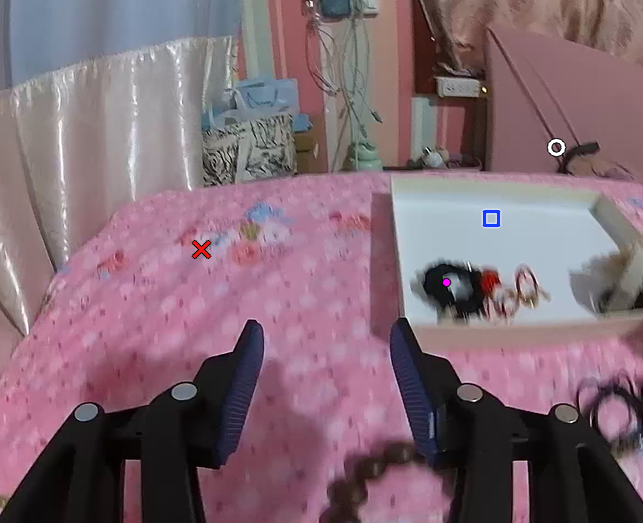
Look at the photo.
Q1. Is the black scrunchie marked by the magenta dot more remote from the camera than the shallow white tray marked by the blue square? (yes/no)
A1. no

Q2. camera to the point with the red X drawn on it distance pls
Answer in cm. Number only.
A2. 35

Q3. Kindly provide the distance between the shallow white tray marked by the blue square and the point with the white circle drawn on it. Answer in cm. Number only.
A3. 86

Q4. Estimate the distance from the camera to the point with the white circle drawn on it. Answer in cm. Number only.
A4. 90

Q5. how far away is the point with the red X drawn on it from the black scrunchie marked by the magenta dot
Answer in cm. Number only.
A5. 25

